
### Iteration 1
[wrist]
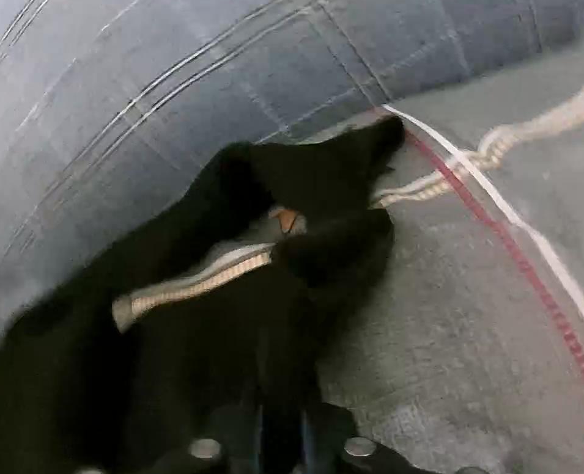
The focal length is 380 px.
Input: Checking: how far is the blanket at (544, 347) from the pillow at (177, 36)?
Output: It comes to 29.2 centimetres.
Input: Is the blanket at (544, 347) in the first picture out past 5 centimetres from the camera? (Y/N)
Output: Y

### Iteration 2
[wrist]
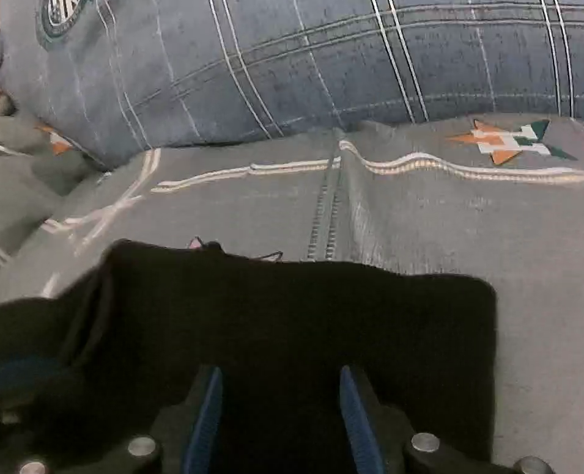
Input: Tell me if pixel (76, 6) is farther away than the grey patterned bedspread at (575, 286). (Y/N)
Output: Y
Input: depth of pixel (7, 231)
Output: Depth: 37.3 centimetres.
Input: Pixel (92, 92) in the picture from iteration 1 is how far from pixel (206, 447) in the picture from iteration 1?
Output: Straight line: 29.6 centimetres.
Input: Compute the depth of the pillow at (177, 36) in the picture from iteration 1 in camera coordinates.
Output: The camera is 24.9 centimetres from the pillow at (177, 36) in the picture from iteration 1.
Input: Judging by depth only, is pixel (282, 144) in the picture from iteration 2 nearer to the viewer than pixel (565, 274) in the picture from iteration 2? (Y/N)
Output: N
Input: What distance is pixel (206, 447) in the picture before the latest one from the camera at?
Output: It's 7.4 centimetres away.
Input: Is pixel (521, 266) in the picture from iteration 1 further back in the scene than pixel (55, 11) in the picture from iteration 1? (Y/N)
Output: N
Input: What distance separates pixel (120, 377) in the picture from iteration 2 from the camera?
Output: Around 13.2 centimetres.
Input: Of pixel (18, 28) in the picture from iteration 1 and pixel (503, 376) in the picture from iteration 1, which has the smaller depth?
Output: Pixel (503, 376) in the picture from iteration 1 is nearer the lens.
